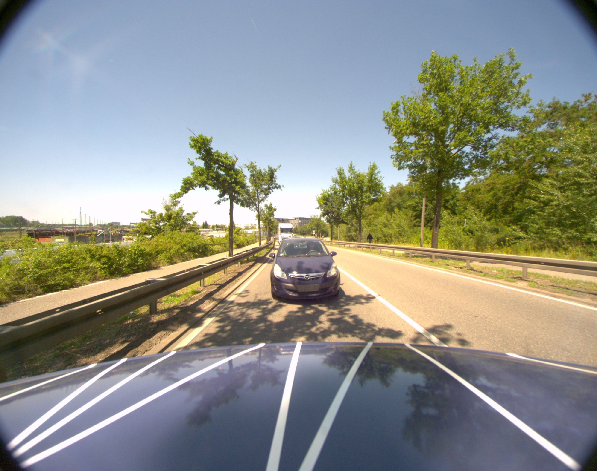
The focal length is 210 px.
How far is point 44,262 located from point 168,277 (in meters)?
3.15

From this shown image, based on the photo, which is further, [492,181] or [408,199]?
[408,199]

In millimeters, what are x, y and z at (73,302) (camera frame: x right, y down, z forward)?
(-5426, 1559, 5022)

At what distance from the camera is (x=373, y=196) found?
22085 millimetres

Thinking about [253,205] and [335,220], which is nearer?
[253,205]

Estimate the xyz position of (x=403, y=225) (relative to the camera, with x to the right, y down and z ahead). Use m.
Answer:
(13.44, -1.54, 27.07)

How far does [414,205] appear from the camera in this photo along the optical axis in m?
33.7

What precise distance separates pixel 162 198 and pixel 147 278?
11202mm

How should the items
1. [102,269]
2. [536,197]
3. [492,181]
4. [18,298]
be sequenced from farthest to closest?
1. [492,181]
2. [536,197]
3. [102,269]
4. [18,298]

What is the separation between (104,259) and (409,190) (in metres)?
39.7

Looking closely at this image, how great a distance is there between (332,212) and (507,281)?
27676 mm

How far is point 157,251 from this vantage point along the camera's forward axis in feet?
33.5

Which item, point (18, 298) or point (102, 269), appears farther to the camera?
point (102, 269)

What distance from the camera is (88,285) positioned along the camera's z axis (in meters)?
6.34

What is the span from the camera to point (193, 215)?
1797 centimetres

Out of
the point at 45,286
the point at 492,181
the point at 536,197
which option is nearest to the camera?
the point at 45,286

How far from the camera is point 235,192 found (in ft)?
32.9

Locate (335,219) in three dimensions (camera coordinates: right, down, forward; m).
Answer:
(6.03, -3.08, 35.21)

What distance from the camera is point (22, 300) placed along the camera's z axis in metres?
4.83

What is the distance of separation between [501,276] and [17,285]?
14.1 metres

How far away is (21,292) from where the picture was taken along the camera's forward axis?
4.82m

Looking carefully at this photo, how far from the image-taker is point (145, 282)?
23.9 feet

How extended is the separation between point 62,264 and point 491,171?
15409mm
